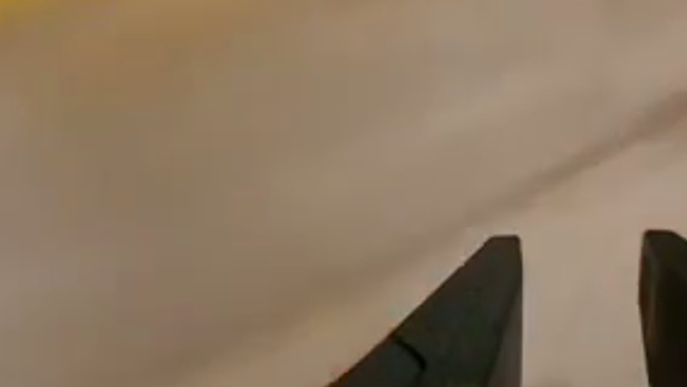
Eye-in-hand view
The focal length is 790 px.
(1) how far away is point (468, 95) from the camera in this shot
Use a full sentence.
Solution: The range from the camera to point (468, 95) is 0.262 m.
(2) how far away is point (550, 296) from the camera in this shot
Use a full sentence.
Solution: The range from the camera to point (550, 296) is 0.255 m.
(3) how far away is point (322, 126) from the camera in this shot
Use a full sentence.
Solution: The range from the camera to point (322, 126) is 0.255 m.
